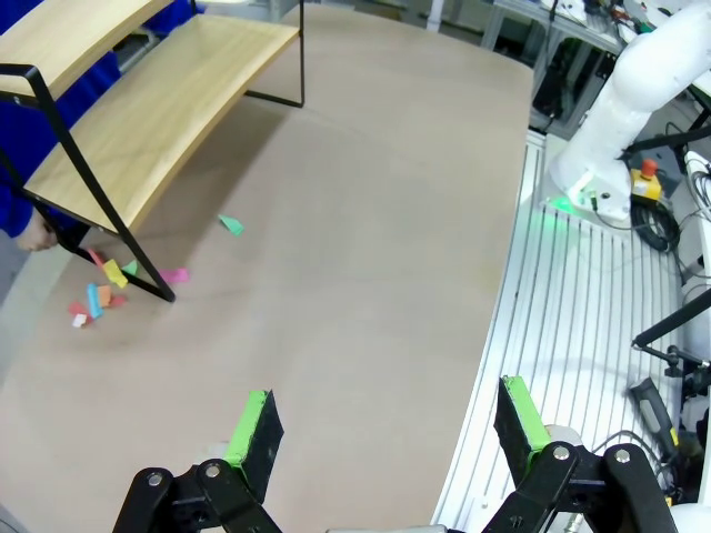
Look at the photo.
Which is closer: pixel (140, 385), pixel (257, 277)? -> pixel (140, 385)
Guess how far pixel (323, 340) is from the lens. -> 481 mm
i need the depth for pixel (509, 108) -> 725 mm
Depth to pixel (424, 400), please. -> 457 mm
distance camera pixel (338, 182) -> 592 mm
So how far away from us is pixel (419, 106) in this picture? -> 694 mm
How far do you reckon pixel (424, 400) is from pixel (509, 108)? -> 595 mm
